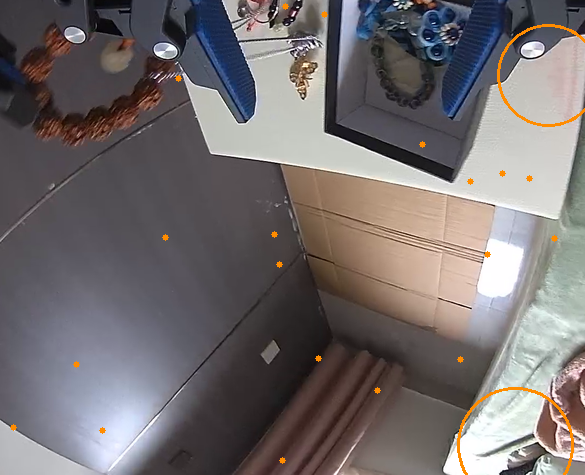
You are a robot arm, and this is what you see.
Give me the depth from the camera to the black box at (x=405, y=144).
approx. 22.9cm

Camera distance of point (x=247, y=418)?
approx. 139.8cm

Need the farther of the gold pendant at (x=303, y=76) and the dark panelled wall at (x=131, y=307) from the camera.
the dark panelled wall

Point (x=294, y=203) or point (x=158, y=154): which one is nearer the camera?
point (x=158, y=154)

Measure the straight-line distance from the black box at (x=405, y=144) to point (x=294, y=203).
approx. 101.3cm

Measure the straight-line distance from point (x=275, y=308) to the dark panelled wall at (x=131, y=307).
approx. 64.6cm

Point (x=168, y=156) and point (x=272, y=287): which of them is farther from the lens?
point (x=272, y=287)

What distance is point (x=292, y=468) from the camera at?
approx. 124.9cm

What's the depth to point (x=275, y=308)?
approx. 135.7cm

